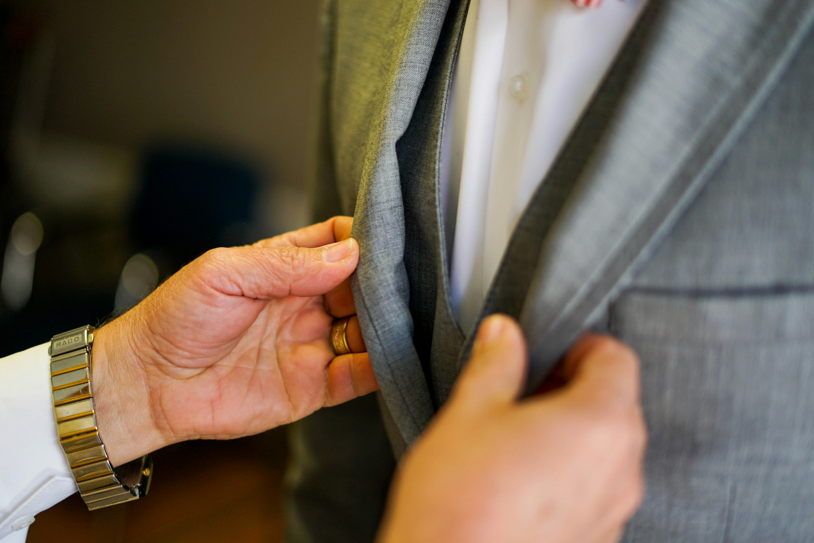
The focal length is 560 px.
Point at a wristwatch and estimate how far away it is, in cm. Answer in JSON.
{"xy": [85, 427], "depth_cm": 21.9}
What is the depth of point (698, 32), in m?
0.130
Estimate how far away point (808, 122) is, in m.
0.127
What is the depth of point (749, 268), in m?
0.129
